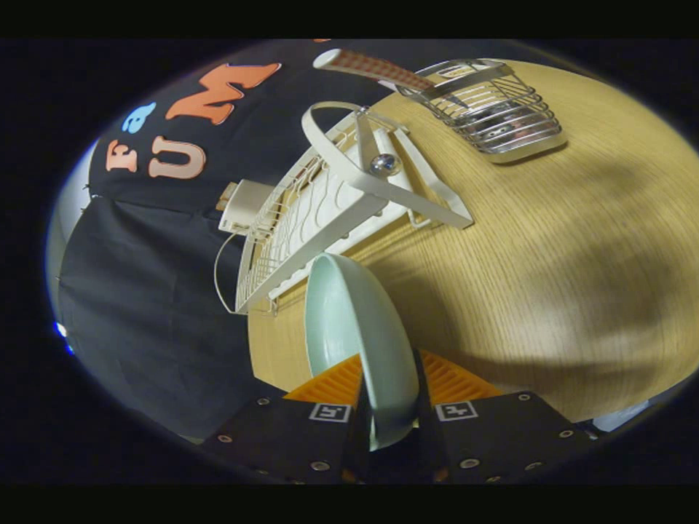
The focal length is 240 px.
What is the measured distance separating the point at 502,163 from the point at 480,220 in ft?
0.196

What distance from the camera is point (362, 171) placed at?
0.122 metres

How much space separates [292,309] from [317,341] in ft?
0.529

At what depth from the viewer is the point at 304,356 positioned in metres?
0.328

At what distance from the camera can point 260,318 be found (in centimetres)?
59.1

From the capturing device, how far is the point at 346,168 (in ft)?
0.405

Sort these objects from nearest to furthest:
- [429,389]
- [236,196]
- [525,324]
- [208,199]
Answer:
[429,389]
[525,324]
[236,196]
[208,199]

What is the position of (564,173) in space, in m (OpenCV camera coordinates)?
(0.137, -0.071, 0.098)

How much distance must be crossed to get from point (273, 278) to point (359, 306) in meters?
0.178

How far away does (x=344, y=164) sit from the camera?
0.124m

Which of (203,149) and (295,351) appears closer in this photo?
(295,351)

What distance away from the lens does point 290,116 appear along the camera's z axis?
562 mm

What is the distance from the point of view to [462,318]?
0.499ft

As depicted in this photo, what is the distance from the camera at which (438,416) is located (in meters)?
0.060

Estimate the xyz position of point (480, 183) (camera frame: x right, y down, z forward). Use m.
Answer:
(0.099, -0.072, 0.157)

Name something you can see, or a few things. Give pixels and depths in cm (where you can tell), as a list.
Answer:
- wooden table [567,276]: 9.4 cm
- dish rack [327,211]: 33.1 cm
- wire basket [494,109]
- spoon [378,69]
- plate [356,327]

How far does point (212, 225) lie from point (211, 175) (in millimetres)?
328

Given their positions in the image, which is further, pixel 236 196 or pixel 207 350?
pixel 207 350
